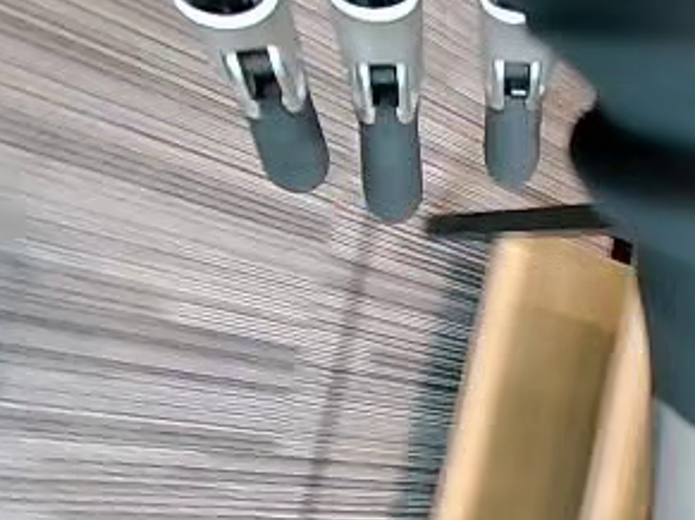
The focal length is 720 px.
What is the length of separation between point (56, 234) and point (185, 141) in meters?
0.114

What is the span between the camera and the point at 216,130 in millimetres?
608

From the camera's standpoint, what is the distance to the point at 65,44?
0.561 m

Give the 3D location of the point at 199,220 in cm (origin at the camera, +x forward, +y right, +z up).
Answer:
(60.1, -11.0, 2.9)

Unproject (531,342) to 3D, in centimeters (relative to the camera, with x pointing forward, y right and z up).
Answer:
(61.8, 16.2, -7.2)

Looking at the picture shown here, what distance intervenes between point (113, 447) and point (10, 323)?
11.1 centimetres

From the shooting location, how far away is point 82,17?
1.858 feet

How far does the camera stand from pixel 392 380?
0.678 meters

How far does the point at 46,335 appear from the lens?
551 mm

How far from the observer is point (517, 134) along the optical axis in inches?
6.54

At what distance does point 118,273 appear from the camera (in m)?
0.573

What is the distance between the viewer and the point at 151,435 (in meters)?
0.582

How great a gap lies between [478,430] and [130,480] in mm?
271

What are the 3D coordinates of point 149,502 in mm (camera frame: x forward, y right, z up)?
(580, -148, -187)

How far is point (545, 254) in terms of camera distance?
24.69 inches

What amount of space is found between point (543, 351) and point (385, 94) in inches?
20.17

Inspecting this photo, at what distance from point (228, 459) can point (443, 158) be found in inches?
13.30

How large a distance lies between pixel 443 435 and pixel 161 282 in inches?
11.85
